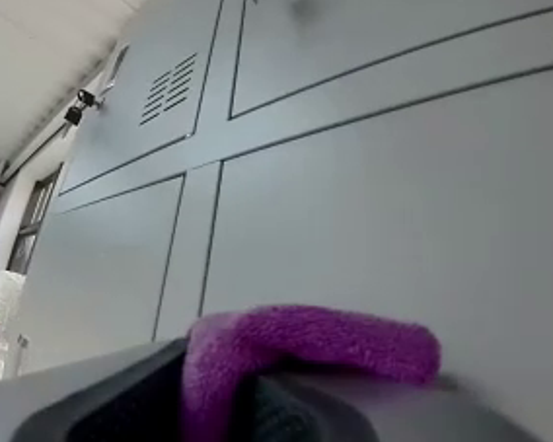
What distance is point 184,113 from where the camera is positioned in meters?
0.206

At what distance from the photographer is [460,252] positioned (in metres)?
0.092

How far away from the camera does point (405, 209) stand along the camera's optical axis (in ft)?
0.346

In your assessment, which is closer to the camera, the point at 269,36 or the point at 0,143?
the point at 269,36

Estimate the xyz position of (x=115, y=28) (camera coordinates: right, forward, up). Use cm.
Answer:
(-97.9, 144.4, 123.5)

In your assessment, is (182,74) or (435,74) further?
(182,74)

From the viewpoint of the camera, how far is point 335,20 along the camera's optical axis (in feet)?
0.506

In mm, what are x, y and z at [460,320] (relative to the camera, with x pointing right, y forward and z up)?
(57, 86, -30)

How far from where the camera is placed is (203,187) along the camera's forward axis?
165 millimetres

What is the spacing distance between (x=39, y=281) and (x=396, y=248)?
33.6 centimetres

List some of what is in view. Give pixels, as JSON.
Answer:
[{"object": "cloth", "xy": [308, 345]}]

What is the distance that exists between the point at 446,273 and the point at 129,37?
527 mm

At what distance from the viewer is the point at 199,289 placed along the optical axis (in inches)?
5.53

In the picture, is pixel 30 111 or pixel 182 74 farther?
pixel 30 111

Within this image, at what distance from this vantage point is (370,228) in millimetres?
110

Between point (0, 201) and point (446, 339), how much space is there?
4.575 meters

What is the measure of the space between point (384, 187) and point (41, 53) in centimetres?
253.7

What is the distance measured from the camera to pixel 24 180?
2765mm
